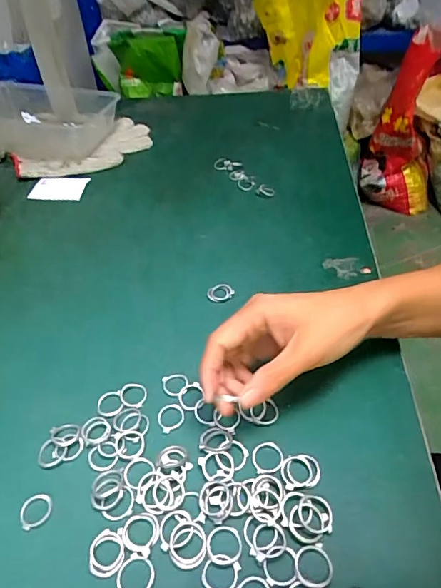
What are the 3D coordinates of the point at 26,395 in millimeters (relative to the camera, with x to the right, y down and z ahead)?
(-159, 83, 361)

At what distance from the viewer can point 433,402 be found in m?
1.174

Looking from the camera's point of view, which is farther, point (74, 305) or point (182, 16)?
point (182, 16)

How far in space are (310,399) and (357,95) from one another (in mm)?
1446

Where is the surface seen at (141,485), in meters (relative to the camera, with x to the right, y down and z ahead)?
(-0.053, 0.129, 0.297)

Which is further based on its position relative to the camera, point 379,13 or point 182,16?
point 182,16

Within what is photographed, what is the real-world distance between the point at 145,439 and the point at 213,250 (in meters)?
0.228

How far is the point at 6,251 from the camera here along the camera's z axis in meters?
0.510

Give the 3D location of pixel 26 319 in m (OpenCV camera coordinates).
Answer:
(-0.190, 0.025, 0.432)

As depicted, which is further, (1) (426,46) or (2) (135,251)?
(1) (426,46)

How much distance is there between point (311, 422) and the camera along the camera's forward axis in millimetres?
331

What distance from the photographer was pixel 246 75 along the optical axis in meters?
1.615

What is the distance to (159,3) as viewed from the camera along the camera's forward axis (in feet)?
5.832

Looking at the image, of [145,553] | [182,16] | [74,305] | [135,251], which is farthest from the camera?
[182,16]

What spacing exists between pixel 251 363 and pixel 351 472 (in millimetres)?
101

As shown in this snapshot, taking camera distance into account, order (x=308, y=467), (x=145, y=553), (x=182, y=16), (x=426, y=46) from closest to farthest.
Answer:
(x=145, y=553), (x=308, y=467), (x=426, y=46), (x=182, y=16)

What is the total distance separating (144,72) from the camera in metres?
1.686

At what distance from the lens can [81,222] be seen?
20.97 inches

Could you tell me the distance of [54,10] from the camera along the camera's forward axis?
2.316 ft

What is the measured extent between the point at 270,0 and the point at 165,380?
1307mm

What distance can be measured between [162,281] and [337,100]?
1267 millimetres

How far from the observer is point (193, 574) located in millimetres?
261

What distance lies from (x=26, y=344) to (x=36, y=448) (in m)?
0.115
